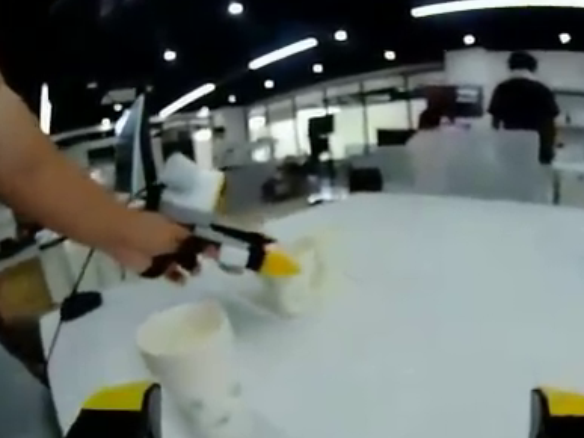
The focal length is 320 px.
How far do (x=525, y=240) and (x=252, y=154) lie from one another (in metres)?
5.495

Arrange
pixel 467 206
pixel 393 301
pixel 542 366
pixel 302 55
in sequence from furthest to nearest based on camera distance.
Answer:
pixel 302 55
pixel 467 206
pixel 393 301
pixel 542 366

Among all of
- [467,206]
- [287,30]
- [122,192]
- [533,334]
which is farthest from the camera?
[287,30]

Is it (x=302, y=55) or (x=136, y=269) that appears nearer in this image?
(x=136, y=269)

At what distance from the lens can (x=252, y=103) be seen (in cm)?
566.3

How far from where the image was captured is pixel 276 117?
18.480 ft

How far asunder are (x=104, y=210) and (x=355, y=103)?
5.650 m

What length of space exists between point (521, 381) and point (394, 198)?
3.143 feet

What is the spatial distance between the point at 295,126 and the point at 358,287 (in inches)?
214.62

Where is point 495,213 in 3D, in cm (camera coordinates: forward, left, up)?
(76.0, -56.3, 2.6)

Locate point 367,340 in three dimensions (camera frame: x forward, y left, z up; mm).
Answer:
(322, -80, -132)

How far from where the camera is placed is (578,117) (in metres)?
2.986

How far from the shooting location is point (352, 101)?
17.768 ft

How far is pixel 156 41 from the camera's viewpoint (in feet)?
11.658

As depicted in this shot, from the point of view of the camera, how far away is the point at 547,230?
1.862ft

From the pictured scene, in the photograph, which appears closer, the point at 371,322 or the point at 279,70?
the point at 371,322

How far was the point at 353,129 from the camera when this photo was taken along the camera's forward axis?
18.267 ft

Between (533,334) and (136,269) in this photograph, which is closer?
(533,334)

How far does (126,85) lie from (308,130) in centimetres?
332.9

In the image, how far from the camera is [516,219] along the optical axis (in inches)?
26.81

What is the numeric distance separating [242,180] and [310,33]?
264.3 centimetres

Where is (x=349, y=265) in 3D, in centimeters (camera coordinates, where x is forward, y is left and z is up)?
(55.3, -10.1, -8.1)

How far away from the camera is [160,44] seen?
368.3cm
